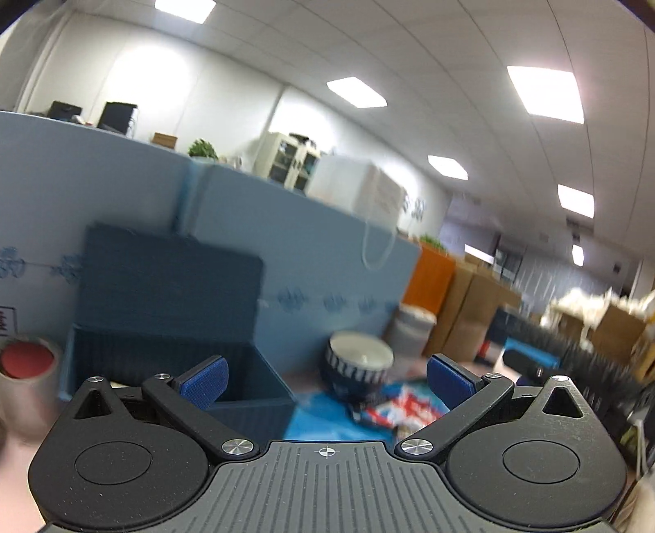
Q1. How far does the camera sit from the spot at pixel x=373, y=66? Answer in a sentence.
A1. Measured from the camera, the spot at pixel x=373, y=66 is 2.46 m away.

Q2. Find the distance between the spot at pixel x=213, y=86 and the camera. Answer in a sentence.
A2. The scene depth at the spot at pixel x=213, y=86 is 3.04 m.

Q3. Find the distance between the spot at pixel x=198, y=376 and the camera. Answer in a sentence.
A3. The camera is separated from the spot at pixel x=198, y=376 by 0.11 m.

Q4. what depth is the spot at pixel x=195, y=276 at
Answer in a sentence.
A4. The spot at pixel x=195, y=276 lies at roughly 0.30 m from the camera.

Q5. What's the range from the camera to the spot at pixel x=121, y=84? Answer in a sentence.
A5. From the lens, the spot at pixel x=121, y=84 is about 2.36 m away.

Q6. In this image, is the spot at pixel x=579, y=185 over 2 m away from the camera? Write 1 for yes and 0 for no.
A6. 1

Q7. Taking 0.6 m as the threshold, is the spot at pixel x=271, y=428 beyond it from the camera? Write 1 for yes and 0 for no.
A7. 0

